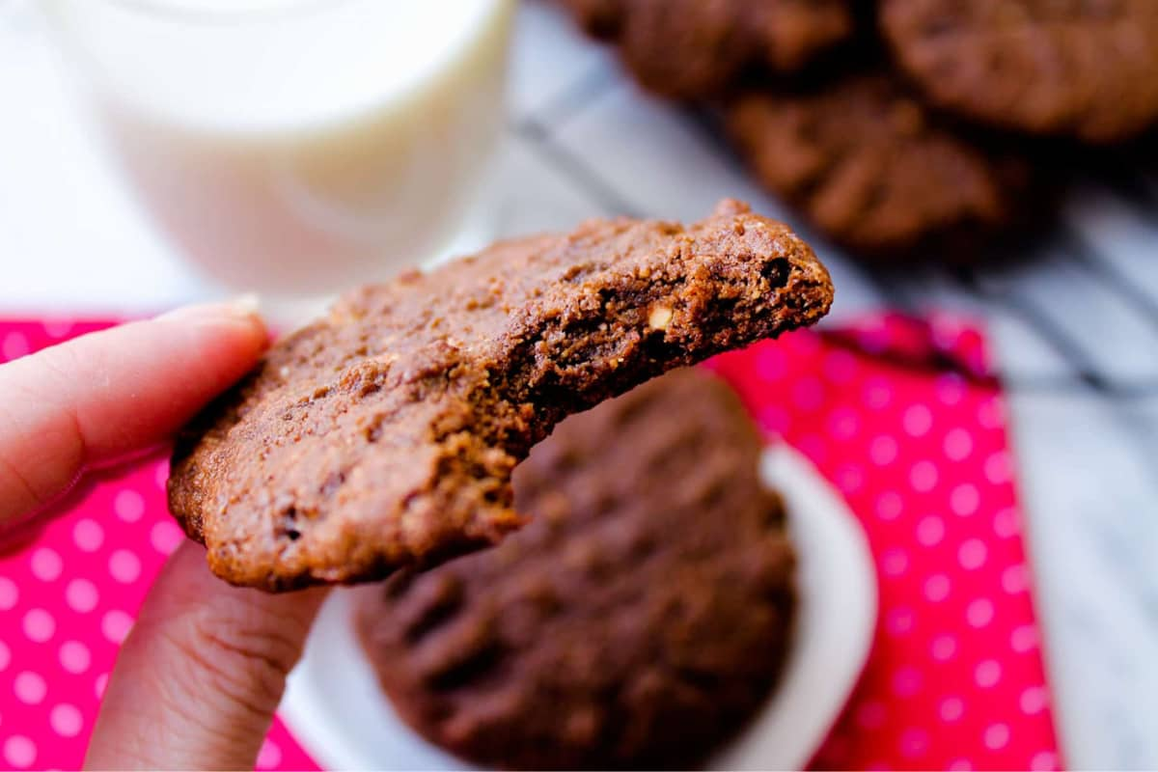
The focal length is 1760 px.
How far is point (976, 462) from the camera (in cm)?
32.0
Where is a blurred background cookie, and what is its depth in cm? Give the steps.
Location: (874, 164)
Edge pixels: (726, 121), (1015, 208)
Size in the image = √((1015 - 726)² + (208 - 121)²) = 302 px
Physical size ≈ 6.0 cm
Depth = focal length × physical size / size in the image = 1760 × 6.0 / 302 = 35.0 cm
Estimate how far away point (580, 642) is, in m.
0.278
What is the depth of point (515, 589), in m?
0.281
